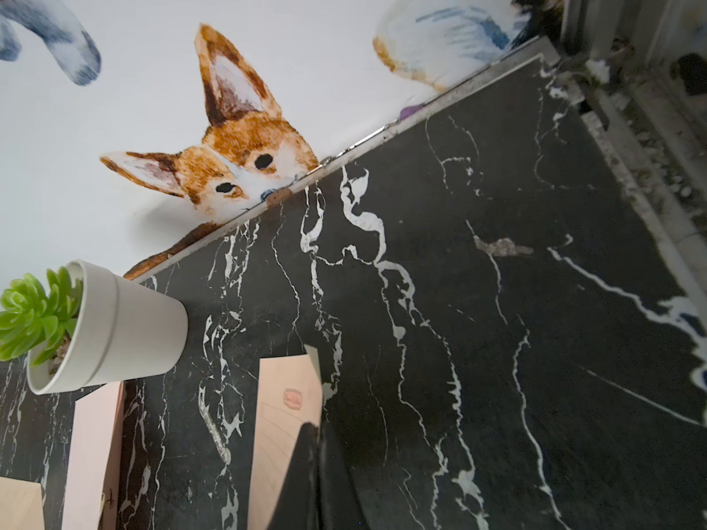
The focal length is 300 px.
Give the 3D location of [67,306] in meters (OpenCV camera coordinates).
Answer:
(-0.191, 0.026, 0.177)

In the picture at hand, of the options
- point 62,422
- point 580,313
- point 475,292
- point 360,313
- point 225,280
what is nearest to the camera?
point 580,313

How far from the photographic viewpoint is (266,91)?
0.627 ft

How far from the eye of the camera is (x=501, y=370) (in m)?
0.143

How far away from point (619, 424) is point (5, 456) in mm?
703

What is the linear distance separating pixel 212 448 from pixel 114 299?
124 mm

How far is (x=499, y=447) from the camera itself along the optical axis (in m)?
0.136

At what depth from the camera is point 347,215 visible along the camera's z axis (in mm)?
205

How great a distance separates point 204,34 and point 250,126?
0.061 metres

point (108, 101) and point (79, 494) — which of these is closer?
point (108, 101)

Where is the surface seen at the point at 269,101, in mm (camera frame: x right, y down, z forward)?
(-58, -103, 198)

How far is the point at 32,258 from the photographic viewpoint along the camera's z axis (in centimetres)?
28.6

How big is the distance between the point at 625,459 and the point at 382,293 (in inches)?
4.46

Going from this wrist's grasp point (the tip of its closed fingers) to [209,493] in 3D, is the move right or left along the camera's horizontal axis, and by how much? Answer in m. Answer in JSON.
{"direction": "left", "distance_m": 0.091}

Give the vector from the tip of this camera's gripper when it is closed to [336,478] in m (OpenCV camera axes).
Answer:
(0.006, -0.005, -0.026)

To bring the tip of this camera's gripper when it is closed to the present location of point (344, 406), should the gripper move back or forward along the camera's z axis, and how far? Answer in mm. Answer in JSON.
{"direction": "forward", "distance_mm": 77}

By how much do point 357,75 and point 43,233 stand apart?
0.325 metres

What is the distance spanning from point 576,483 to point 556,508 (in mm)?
12

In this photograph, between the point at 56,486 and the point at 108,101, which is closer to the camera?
the point at 108,101

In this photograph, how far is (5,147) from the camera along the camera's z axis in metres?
0.180

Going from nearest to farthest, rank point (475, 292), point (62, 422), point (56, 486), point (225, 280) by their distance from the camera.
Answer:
point (475, 292), point (225, 280), point (56, 486), point (62, 422)

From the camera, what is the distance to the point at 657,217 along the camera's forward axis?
5.37 inches

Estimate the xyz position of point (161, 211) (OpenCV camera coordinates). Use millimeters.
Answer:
(-186, -48, 268)

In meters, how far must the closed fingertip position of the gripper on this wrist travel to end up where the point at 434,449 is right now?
0.077

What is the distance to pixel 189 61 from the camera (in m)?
0.165

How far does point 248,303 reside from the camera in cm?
22.7

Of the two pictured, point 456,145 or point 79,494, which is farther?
point 79,494
